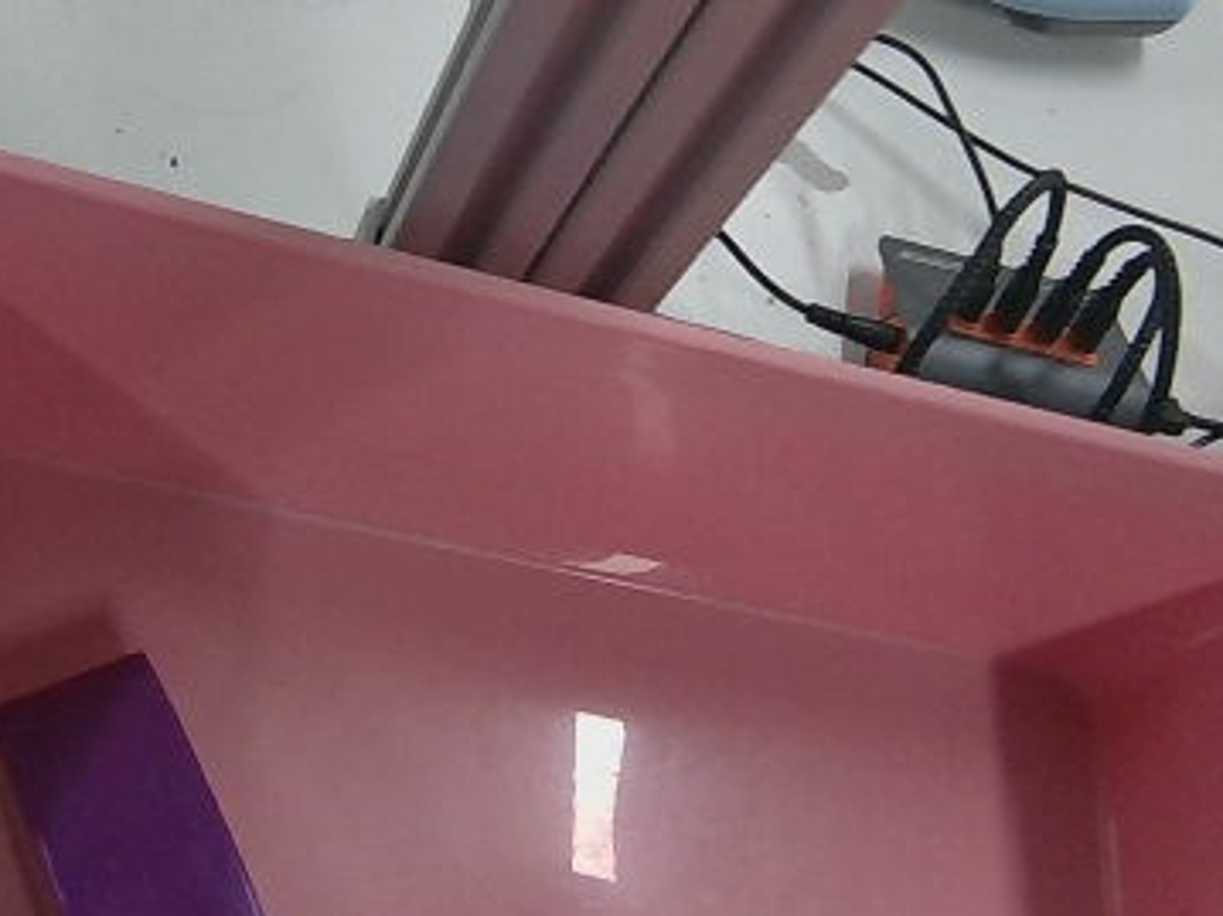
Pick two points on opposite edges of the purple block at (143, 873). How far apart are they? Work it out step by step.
True size ~ 3.1 cm
Edges: (53, 911), (229, 838)
Size in pixels = sqrt((229 - 53)**2 + (911 - 838)**2) = 191 px
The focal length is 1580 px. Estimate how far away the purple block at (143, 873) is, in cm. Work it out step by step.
Depth = focal length * true size / size in pixels = 1580 * 3.1 / 191 = 25.6 cm
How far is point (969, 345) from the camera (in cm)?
53.4
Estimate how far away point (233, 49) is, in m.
0.547
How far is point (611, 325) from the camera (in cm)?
28.3
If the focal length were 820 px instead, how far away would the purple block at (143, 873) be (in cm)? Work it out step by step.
Depth = focal length * true size / size in pixels = 820 * 3.1 / 191 = 13.3 cm
